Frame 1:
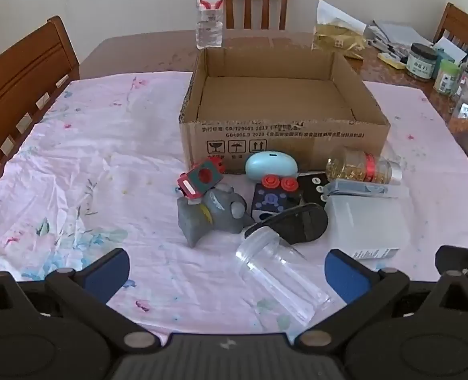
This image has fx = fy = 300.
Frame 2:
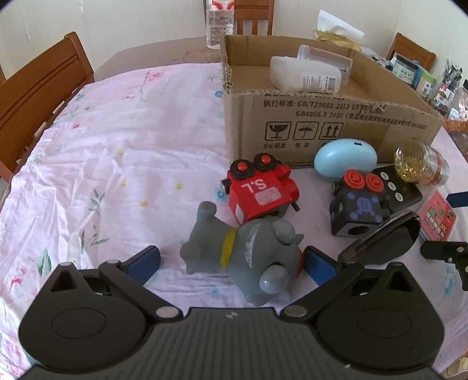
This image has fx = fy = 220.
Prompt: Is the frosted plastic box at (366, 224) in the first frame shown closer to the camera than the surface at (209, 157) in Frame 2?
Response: nope

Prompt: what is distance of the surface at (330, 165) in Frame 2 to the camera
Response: approximately 6.4 inches

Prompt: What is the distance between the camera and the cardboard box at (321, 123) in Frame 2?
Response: approximately 6.2 inches

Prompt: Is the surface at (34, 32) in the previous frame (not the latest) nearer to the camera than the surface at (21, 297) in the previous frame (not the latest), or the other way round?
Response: the surface at (21, 297) in the previous frame (not the latest)

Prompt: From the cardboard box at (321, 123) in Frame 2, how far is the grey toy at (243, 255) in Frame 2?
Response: approximately 4.7 inches

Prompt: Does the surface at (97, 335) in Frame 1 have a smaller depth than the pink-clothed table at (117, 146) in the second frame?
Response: yep

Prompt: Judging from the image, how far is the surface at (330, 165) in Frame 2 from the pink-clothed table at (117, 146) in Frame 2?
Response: approximately 8.4 inches

